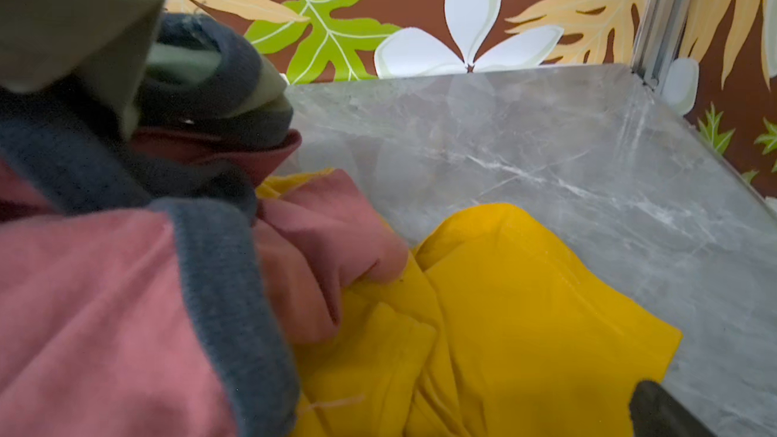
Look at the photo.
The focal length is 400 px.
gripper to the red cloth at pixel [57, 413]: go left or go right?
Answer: Going by the photo, left.
